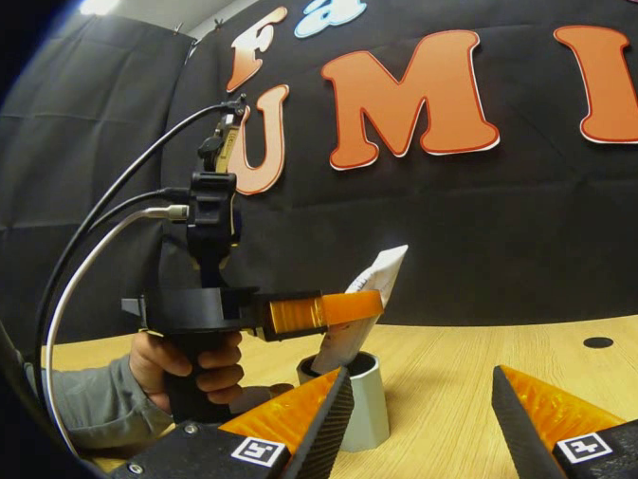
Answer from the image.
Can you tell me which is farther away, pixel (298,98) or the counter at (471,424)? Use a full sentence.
Seen from the camera, of pixel (298,98) and the counter at (471,424) the further one is pixel (298,98).
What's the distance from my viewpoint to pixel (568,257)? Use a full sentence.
The depth of pixel (568,257) is 16.1 in.
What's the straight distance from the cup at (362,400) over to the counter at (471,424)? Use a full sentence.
The actual distance between the cup at (362,400) and the counter at (471,424) is close to 4.5 in.
